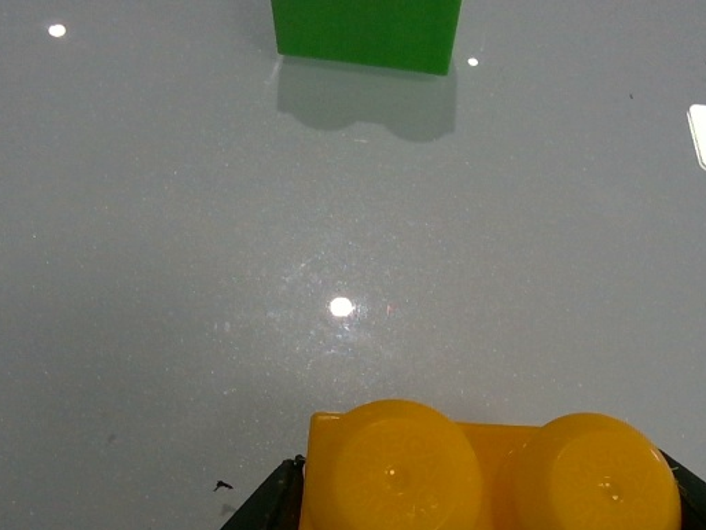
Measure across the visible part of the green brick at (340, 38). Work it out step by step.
Actual span: about 6.2 cm
Edges: (276, 38), (453, 38)
Apparent span = 453 - 276 = 177 px
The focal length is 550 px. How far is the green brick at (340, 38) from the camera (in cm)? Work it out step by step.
Depth = focal length * actual span / apparent span = 550 * 6.2 / 177 = 19.3 cm
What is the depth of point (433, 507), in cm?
7.7
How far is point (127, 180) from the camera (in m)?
0.171
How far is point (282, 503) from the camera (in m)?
0.085
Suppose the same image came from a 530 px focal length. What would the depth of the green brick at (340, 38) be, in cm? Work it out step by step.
Depth = focal length * actual span / apparent span = 530 * 6.2 / 177 = 18.6 cm
